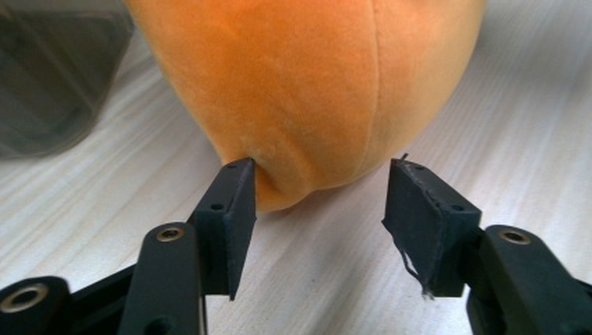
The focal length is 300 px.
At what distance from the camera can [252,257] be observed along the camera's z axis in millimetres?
126

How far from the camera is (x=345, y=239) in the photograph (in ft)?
0.423

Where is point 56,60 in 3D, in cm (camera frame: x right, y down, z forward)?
(-10.4, -4.7, 13.1)

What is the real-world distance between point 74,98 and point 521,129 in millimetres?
225

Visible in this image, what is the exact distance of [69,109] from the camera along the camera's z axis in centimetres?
14.3

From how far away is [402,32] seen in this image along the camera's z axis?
87 millimetres

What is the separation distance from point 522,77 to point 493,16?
6.0 cm

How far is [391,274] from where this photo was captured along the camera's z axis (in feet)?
0.397

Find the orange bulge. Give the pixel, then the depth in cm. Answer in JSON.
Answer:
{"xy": [307, 105], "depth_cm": 9.2}

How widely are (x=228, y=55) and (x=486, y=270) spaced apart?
0.085 meters

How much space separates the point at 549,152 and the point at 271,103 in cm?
14.6

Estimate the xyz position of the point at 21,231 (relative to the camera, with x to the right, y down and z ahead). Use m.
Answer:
(-0.121, 0.028, 0.132)

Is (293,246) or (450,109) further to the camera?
(450,109)

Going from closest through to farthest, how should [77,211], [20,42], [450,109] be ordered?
[20,42], [77,211], [450,109]

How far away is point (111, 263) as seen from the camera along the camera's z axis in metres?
0.125

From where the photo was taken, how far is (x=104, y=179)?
14.5 cm

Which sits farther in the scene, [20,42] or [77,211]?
[77,211]

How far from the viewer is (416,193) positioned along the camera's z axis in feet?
0.262
